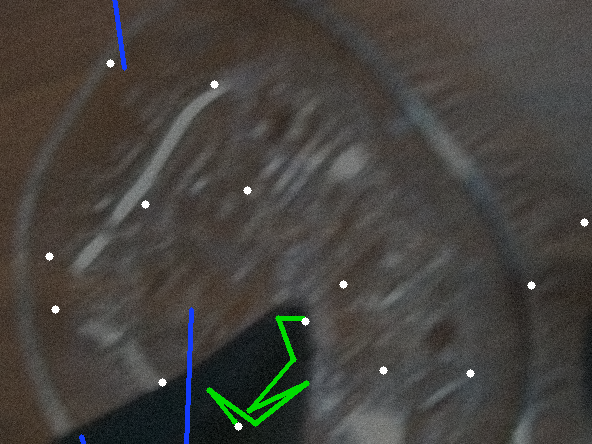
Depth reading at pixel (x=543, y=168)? Around 17.0 centimeters.
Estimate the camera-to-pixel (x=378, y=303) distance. About 20.0 centimeters.
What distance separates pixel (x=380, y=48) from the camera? I'd estimate 19.2 centimeters.
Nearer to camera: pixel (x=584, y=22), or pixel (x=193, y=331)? Pixel (x=584, y=22) is closer to the camera.
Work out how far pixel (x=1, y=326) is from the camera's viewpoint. The camera is 29.5 centimeters from pixel (x=1, y=326).
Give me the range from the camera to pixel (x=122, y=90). Roughly 24.5 centimeters from the viewpoint.
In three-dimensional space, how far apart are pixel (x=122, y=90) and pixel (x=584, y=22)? 13.4 centimeters or so.
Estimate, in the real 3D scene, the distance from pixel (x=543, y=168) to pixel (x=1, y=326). Roughly 19.7 centimeters in a straight line.
